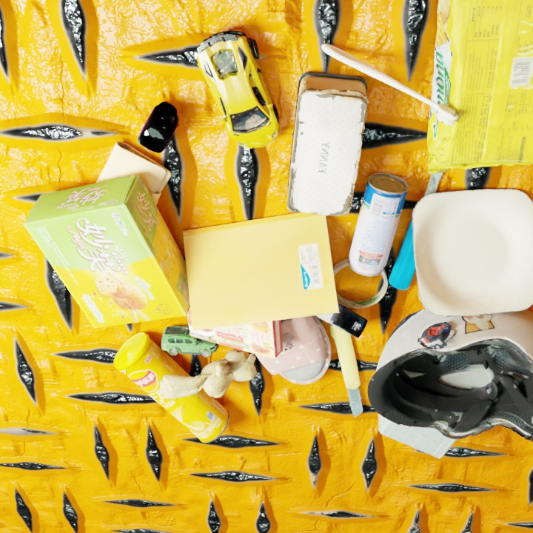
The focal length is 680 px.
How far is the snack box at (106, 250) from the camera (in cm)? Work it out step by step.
Edge pixels: (76, 187), (144, 320)
True size ≈ 20.9 cm
Size in the image = sqrt((144 - 76)^2 + (320 - 187)^2) = 149 px
Distance = focal length * true size / size in the image = 680 * 20.9 / 149 = 95.4 cm
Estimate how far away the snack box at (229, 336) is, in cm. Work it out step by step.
Edge pixels: (188, 328), (281, 341)
True size ≈ 13.7 cm
Size in the image = sqrt((281 - 188)^2 + (341 - 328)^2) = 94 px
Distance = focal length * true size / size in the image = 680 * 13.7 / 94 = 99.1 cm
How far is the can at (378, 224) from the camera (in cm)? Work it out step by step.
Edge pixels: (391, 174), (363, 275)
True size ≈ 14.1 cm
Size in the image = sqrt((391 - 363)^2 + (275 - 174)^2) = 105 px
Distance = focal length * true size / size in the image = 680 * 14.1 / 105 = 91.3 cm
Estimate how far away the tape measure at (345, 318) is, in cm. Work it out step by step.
Edge pixels: (318, 315), (360, 335)
True size ≈ 6.8 cm
Size in the image = sqrt((360 - 318)^2 + (335 - 315)^2) = 47 px
Distance = focal length * true size / size in the image = 680 * 6.8 / 47 = 98.4 cm
